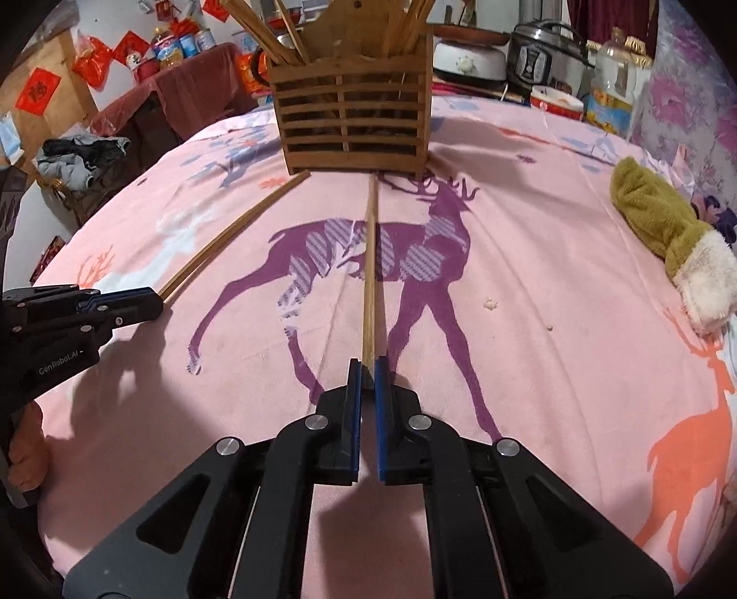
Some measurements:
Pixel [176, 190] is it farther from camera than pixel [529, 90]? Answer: no
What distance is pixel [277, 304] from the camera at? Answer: approximately 15.8 centimeters
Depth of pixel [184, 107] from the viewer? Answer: approximately 112.9 centimeters
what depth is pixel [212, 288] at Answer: approximately 17.1 centimeters
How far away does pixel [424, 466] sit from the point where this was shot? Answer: approximately 6.3 centimeters
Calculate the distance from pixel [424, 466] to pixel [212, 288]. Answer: approximately 16.9 centimeters
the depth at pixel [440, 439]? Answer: approximately 6.8 centimeters
